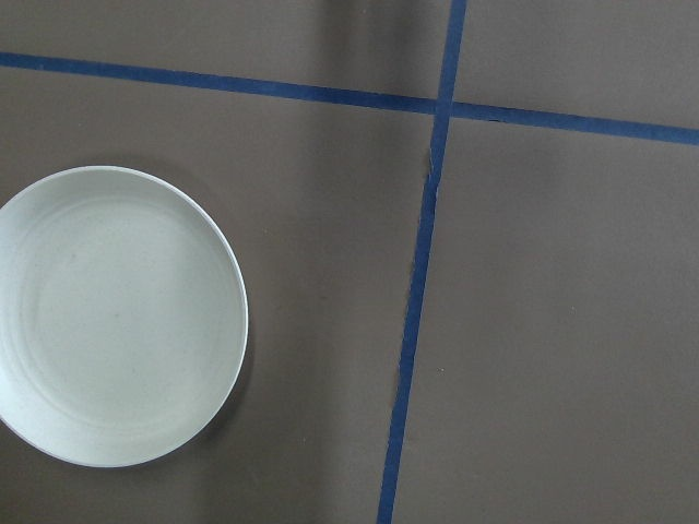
- Please report the distance between the lens and the spot at pixel 558,247.
- Roughly 339 mm
- If I'm looking through this camera, how far away is the spot at pixel 435,191?
- Roughly 345 mm
- Estimate how far the spot at pixel 359,18 lies from the spot at pixel 620,397 in the physical scene.
- Roughly 313 mm
- Depth reading at the spot at pixel 367,438?
- Roughly 354 mm
- Distance of the spot at pixel 91,163 from the lens?
- Roughly 368 mm
- Please tell me the depth of the spot at pixel 359,18 as seen from the camera.
- Roughly 346 mm
- How far back from the lens is the spot at pixel 43,75?
- Roughly 367 mm
